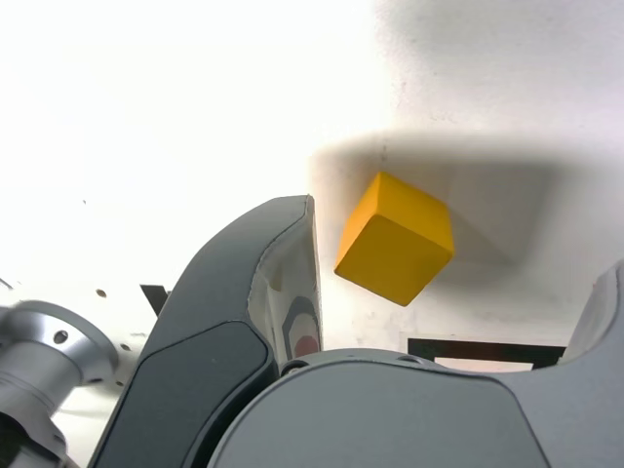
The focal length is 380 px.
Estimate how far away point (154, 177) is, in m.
0.220
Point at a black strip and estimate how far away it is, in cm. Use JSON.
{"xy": [542, 356], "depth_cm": 24.0}
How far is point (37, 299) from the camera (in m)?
0.319
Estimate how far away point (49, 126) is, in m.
0.214
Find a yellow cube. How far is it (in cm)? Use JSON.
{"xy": [397, 236], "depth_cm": 16.2}
